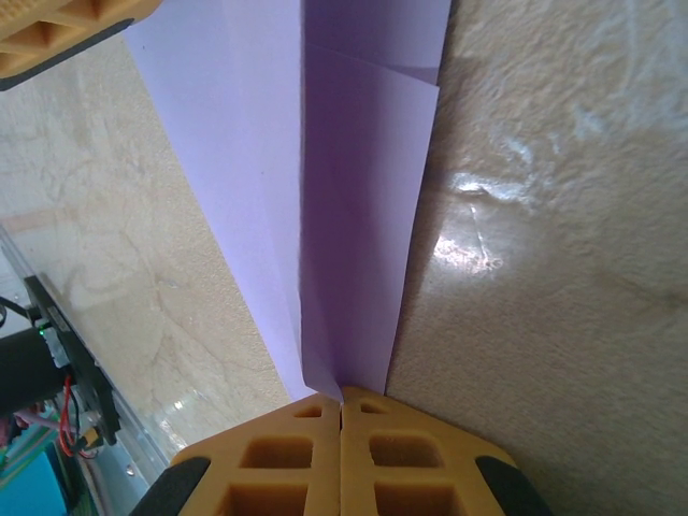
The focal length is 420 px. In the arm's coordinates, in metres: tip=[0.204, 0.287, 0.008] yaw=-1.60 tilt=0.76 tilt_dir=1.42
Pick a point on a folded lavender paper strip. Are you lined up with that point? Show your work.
Folded lavender paper strip: pixel (354, 214)
Where the gripper would land if it went straight down: (347, 405)
Gap right in the picture ≈ 0.005 m
Gap up in the picture ≈ 0.045 m
Picture right, in the arm's axes = (cos(yaw), sin(yaw)) = (cos(-1.60), sin(-1.60)) = (-0.029, -1.000)
Picture up, in the arm's axes = (-sin(yaw), cos(yaw)) = (1.000, -0.029)
Move = gap right × picture right + gap up × picture up = 0.005 × (-0.029, -1.000) + 0.045 × (1.000, -0.029) = (0.045, -0.006) m
Target = tip + move = (0.204, 0.287) + (0.045, -0.006) = (0.249, 0.281) m
Distance to move = √(0.045² + (-0.006)²) = 0.045 m
Lined up (within 0.02 m)? 0.045 ≥ 0.02, so no
